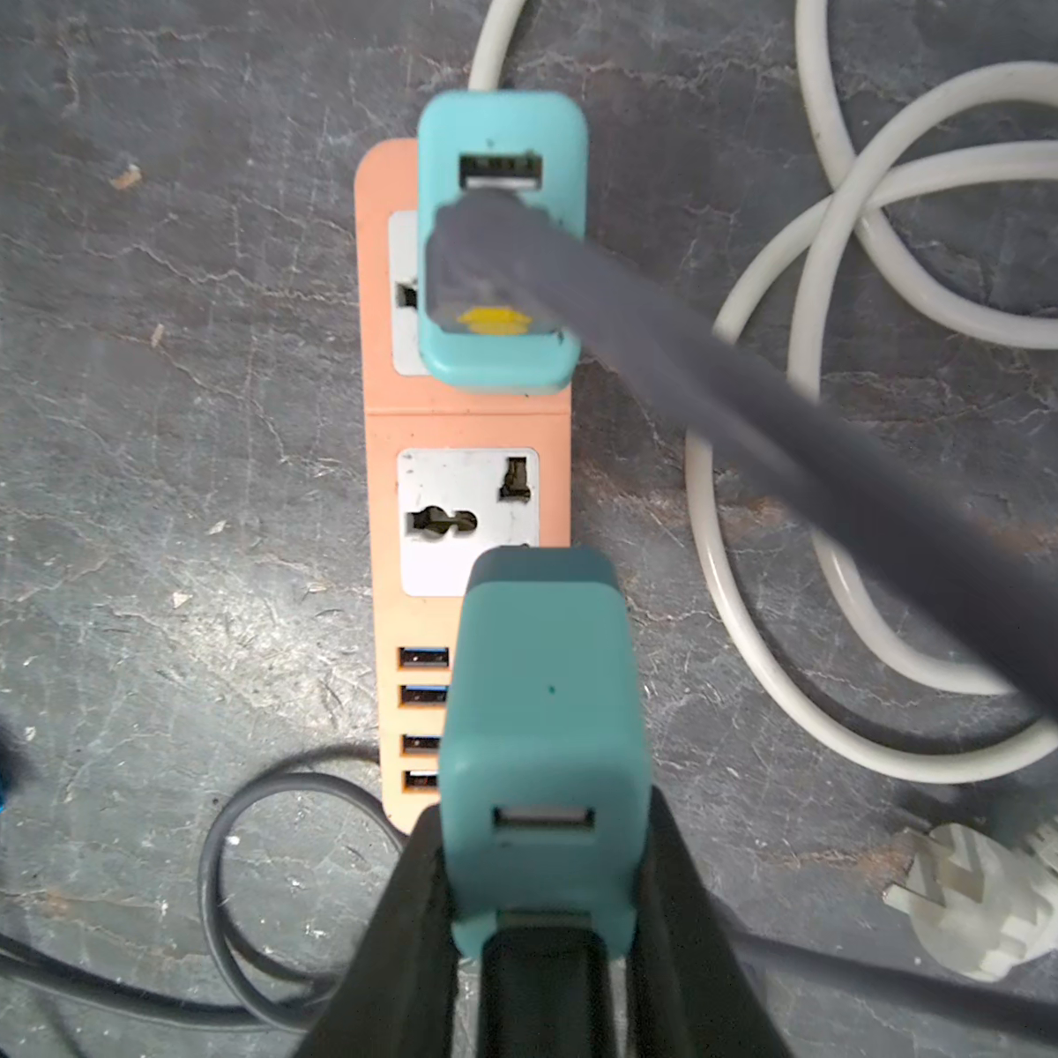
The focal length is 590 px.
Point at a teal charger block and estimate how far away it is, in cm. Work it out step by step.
Pixel: (543, 743)
Endpoints: (442, 752), (649, 752)
Span in pixels = 649 − 442 = 207 px
True span ≈ 2.4 cm
Distance = focal length × true span / span in pixels = 590 × 2.4 / 207 = 6.8 cm
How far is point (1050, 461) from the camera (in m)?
0.165
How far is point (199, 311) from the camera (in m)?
0.167
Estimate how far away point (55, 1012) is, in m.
0.204
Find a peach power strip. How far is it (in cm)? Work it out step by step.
Pixel: (466, 457)
Endpoints: (369, 487), (569, 478)
Span in pixels = √((569 − 369)² + (487 − 478)²) = 200 px
True span ≈ 4.8 cm
Distance = focal length × true span / span in pixels = 590 × 4.8 / 200 = 14.2 cm
